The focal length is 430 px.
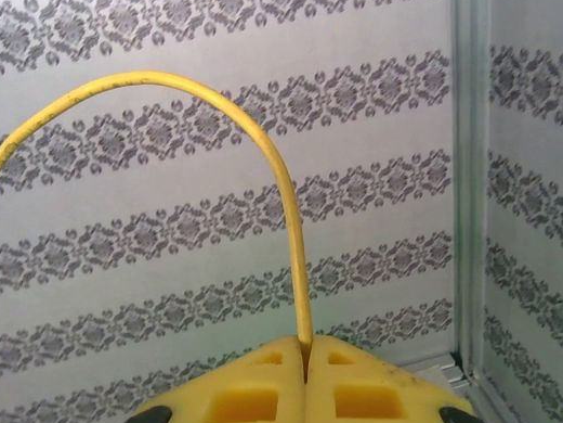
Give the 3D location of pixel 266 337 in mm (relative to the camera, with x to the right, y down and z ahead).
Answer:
(-23, 201, 690)

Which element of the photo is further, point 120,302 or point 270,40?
point 120,302

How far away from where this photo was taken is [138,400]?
0.705m

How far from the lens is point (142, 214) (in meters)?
0.575

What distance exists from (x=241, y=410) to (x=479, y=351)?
75.8cm

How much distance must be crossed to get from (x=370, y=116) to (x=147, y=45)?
287 mm

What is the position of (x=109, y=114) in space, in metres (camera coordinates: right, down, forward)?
(-0.204, -0.116, 0.515)

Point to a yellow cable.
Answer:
[174,80]

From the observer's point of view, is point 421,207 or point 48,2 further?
point 421,207

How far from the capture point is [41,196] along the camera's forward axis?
54.7cm

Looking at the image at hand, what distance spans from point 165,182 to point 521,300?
502mm

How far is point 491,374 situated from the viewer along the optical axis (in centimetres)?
70.1

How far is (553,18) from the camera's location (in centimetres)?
38.6

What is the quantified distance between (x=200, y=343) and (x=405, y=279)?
0.338 m

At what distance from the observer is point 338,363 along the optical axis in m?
0.080

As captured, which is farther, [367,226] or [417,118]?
[367,226]

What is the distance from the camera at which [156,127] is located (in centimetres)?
52.8

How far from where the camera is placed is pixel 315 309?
2.229 feet
